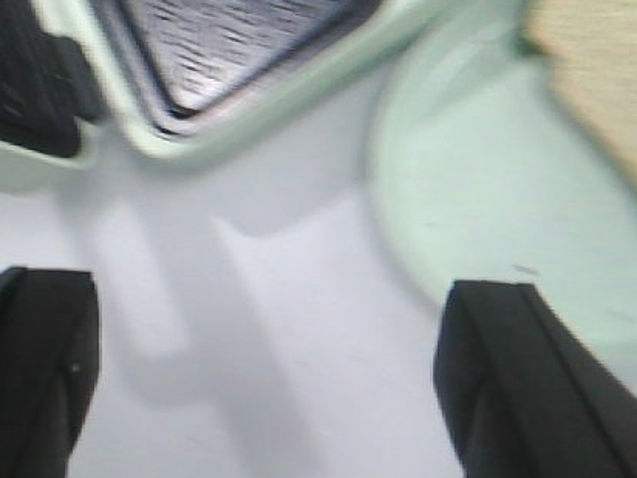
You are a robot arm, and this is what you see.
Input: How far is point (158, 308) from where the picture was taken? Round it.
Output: Approx. 16 inches.
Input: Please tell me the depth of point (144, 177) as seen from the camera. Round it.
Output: Approx. 17 inches.
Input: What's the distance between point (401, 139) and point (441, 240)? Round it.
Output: Approx. 2 inches.
